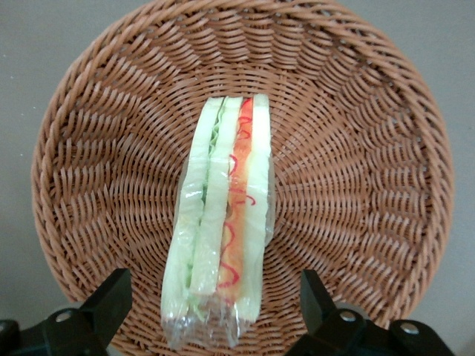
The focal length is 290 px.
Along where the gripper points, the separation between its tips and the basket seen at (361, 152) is 8.3 centimetres.
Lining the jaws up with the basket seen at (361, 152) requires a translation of 11.3 centimetres to the right and 6.4 centimetres up.
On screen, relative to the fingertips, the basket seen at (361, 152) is higher.
